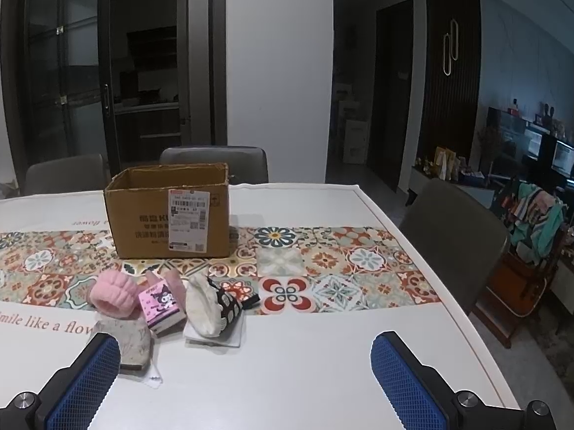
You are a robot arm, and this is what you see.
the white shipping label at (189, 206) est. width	7.1 centimetres
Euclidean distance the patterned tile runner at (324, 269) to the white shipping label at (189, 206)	27.3 centimetres
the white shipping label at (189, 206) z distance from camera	53.3 centimetres
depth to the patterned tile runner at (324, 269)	55.9 centimetres
